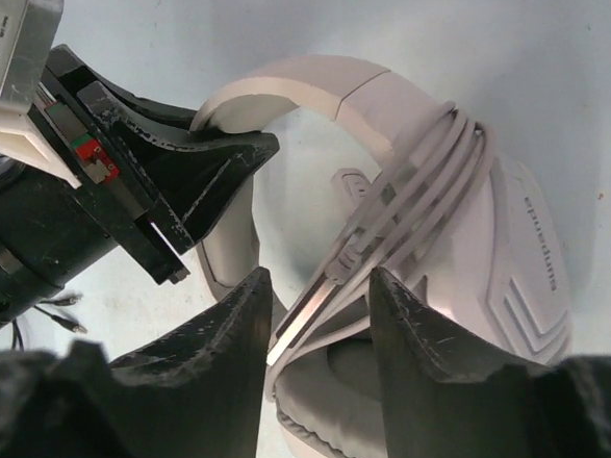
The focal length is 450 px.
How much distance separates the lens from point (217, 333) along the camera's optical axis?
3.58 inches

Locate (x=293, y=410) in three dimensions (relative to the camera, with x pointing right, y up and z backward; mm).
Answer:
(-5, -80, -199)

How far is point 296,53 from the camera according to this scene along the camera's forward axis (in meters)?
0.278

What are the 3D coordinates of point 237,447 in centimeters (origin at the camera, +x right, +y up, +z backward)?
(-1.4, -4.4, -9.0)

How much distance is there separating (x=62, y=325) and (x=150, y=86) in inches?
10.61

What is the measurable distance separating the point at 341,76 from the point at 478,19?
0.326ft

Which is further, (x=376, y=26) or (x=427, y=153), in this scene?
(x=376, y=26)

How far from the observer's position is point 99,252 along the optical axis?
200mm

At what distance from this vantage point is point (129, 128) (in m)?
0.172

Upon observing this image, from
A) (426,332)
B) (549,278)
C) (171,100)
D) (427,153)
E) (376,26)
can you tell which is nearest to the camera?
(426,332)

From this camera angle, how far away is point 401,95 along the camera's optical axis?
0.552 ft

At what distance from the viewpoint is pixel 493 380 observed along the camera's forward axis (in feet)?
0.132

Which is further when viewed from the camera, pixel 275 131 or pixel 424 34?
pixel 275 131

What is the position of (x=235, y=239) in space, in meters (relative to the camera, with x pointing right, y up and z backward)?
(-0.041, -0.006, -0.265)

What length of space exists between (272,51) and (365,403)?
0.713ft

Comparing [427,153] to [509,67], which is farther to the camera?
[509,67]

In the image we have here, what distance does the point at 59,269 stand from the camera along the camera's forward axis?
0.625 ft

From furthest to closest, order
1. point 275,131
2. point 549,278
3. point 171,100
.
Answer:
1. point 171,100
2. point 275,131
3. point 549,278

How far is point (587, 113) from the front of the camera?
0.200 m

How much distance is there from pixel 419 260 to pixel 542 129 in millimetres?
109

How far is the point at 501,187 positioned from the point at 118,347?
15.15 inches

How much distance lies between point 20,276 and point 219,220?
0.096m

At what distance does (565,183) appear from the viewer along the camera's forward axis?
0.688 feet
